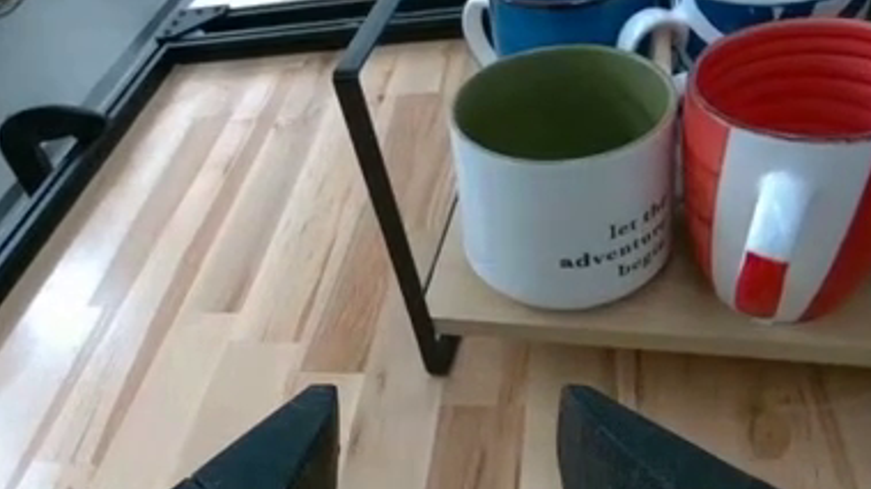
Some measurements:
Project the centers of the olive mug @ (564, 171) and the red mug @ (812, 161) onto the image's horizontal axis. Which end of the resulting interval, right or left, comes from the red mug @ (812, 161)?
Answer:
Right.
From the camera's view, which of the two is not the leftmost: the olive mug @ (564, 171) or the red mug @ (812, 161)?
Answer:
The red mug.
